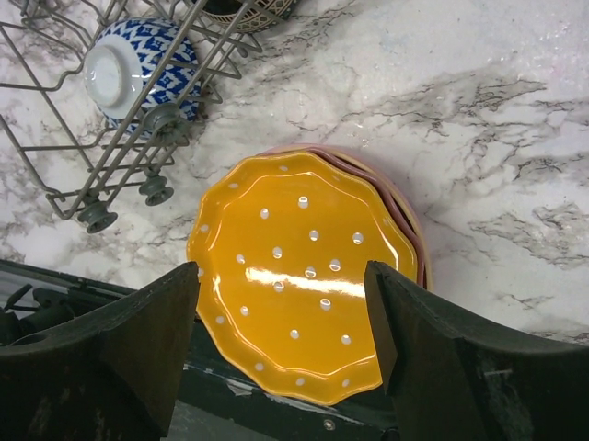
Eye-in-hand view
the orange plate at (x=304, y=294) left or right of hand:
right
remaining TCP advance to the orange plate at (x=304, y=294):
0.060 meters
